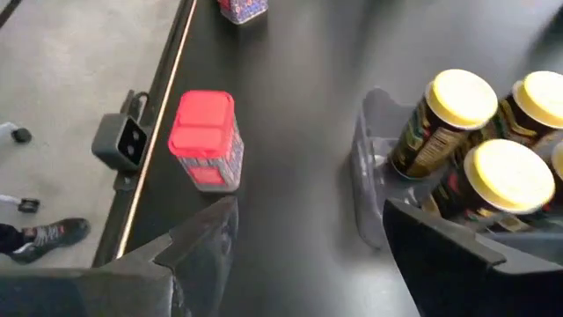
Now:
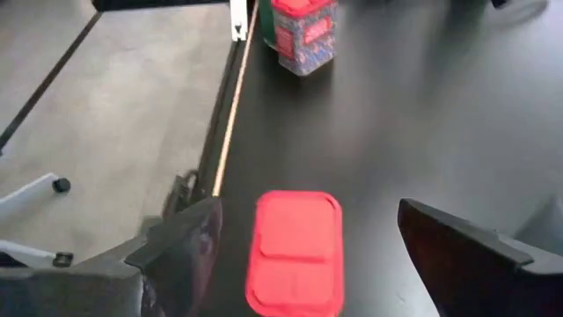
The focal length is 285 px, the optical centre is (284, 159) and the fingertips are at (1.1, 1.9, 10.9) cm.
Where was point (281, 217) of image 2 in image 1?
[194, 104]
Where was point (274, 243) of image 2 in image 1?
[188, 117]
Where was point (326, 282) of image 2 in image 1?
[217, 137]
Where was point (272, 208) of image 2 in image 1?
[189, 99]
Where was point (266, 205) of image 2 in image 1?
[186, 98]
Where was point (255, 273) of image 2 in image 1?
[175, 133]
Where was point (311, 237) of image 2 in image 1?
[211, 114]
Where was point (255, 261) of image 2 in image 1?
[175, 126]
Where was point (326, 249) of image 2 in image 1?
[220, 121]
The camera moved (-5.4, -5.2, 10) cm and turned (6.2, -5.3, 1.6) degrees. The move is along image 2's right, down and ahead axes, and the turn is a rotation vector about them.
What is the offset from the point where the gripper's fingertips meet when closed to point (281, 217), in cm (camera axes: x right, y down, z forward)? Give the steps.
Match in image 1: (194, 104)
Lens distortion: small
With the camera's turn undone = (194, 104) rotated by (-6.2, 5.3, -1.6) degrees = (222, 138)
Disparity in y = 138 - 217 = -79 px
Pixels from centre = 138 - 159 = -21 px
Depth = (focal length * move down - pixels from centre * move ahead) / disparity = (285 * (-5.2) - (-21) * 10) / (-79) = (-1482 - (-210)) / (-79) = -1272 / (-79) = 16.1 cm
Right of the camera = (x - centre x) * depth / focal length = (281 - 284) * 16.1 / 285 = -0.2 cm
Down from the camera = (y - centre y) * depth / focal length = (217 - 159) * 16.1 / 285 = 3.3 cm
From the fingertips = (right, down, depth) - fingertips = (-0.2, 3.3, 16.1) - (1.1, 1.9, 10.9) = (-1.3, 1.4, 5.2) cm
Between the fingers? no
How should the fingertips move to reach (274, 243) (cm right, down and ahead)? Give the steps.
Match in image 1: (188, 117)
Lens distortion: small
With the camera's turn undone = (188, 117) rotated by (-6.2, 5.3, -1.6) degrees = (217, 151)
Disparity in y = 151 - 243 = -92 px
Pixels from centre = 151 - 159 = -8 px
Depth = (focal length * move down - pixels from centre * move ahead) / disparity = (285 * (-5.2) - (-8) * 10) / (-92) = (-1482 - (-80)) / (-92) = -1402 / (-92) = 15.2 cm
Right of the camera = (x - centre x) * depth / focal length = (274 - 284) * 15.2 / 285 = -0.5 cm
Down from the camera = (y - centre y) * depth / focal length = (243 - 159) * 15.2 / 285 = 4.5 cm
From the fingertips = (right, down, depth) - fingertips = (-0.5, 4.5, 15.2) - (1.1, 1.9, 10.9) = (-1.6, 2.6, 4.3) cm
Between the fingers? no
